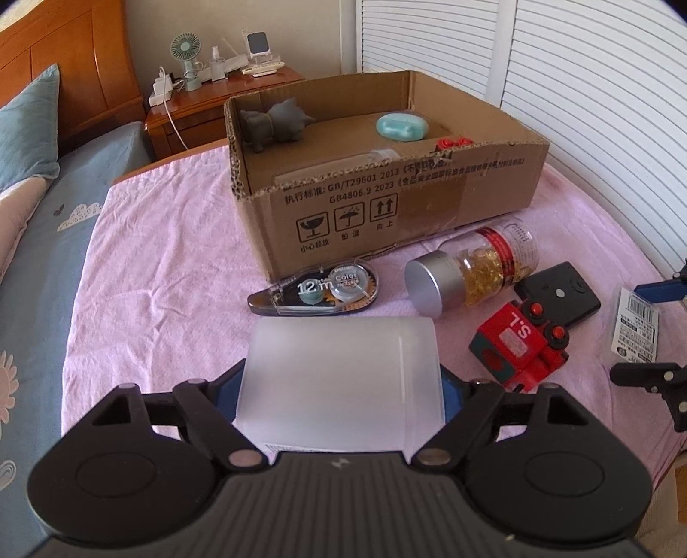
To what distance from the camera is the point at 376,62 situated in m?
0.98

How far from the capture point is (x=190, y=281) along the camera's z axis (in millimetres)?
231

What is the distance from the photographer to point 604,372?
16.4cm

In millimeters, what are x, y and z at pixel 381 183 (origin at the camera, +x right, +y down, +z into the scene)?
(25, -64, 188)

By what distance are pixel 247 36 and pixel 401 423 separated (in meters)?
1.10

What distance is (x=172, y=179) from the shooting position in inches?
13.07

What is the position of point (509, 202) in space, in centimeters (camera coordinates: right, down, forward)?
(14.8, -7.5, 24.5)

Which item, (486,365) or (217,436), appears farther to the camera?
(486,365)

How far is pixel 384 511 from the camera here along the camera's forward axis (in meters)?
0.04

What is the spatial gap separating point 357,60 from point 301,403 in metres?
1.39

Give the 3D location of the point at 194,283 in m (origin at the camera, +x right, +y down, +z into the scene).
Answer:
(-0.113, -0.004, 0.231)

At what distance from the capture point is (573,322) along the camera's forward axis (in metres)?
0.18

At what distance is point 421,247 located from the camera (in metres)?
0.24

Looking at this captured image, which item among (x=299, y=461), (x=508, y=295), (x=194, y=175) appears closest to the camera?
(x=299, y=461)

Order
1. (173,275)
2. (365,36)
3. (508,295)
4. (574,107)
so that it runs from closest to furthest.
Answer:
(508,295)
(173,275)
(574,107)
(365,36)

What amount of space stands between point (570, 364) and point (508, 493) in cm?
18.0

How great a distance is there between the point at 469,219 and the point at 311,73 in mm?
1211

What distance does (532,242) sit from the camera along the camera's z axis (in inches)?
7.42

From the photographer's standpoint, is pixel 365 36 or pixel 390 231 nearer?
pixel 390 231

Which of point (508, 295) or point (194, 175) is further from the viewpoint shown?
point (194, 175)

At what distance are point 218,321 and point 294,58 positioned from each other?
1244 millimetres

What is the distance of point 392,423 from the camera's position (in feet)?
0.37

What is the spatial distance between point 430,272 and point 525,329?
0.216 ft
